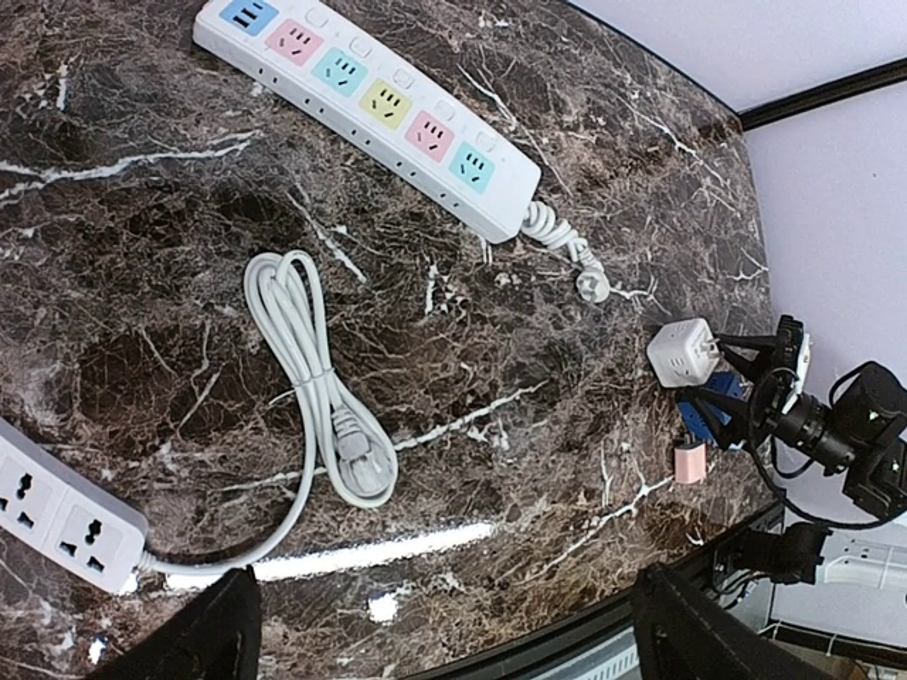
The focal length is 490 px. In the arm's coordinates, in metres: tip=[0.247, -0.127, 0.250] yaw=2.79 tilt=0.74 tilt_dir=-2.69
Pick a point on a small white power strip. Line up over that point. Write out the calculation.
Small white power strip: pixel (294, 46)
Where the gripper would land: (254, 455)
Error right in the picture ≈ 0.005 m
Error up in the picture ≈ 0.284 m
Picture right, in the arm's axes = (cos(yaw), sin(yaw)) = (cos(2.79), sin(2.79)) = (-0.939, 0.344)
Picture up, in the arm's axes = (-sin(yaw), cos(yaw)) = (-0.344, -0.939)
Move = error right · picture right + error up · picture up = 0.005 · (-0.939, 0.344) + 0.284 · (-0.344, -0.939) = (-0.102, -0.265) m
Target = tip + move = (0.247, -0.127) + (-0.102, -0.265) = (0.145, -0.392) m
Length of the move = √((-0.102)² + (-0.265)²) = 0.284 m
Lined up before moving (within 0.02 m)? 0.284 ≥ 0.02, so no
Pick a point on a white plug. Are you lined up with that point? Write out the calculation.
White plug: pixel (685, 354)
Where the gripper would land: (254, 455)
Error right in the picture ≈ 0.401 m
Error up in the picture ≈ 0.066 m
Picture right, in the arm's axes = (cos(yaw), sin(yaw)) = (cos(2.79), sin(2.79)) = (-0.939, 0.344)
Picture up, in the arm's axes = (-sin(yaw), cos(yaw)) = (-0.344, -0.939)
Move = error right · picture right + error up · picture up = 0.401 · (-0.939, 0.344) + 0.066 · (-0.344, -0.939) = (-0.399, 0.076) m
Target = tip + move = (0.247, -0.127) + (-0.399, 0.076) = (-0.152, -0.051) m
Length of the move = √((-0.399)² + 0.076²) = 0.406 m
Lined up (within 0.02 m)? 0.406 ≥ 0.02, so no
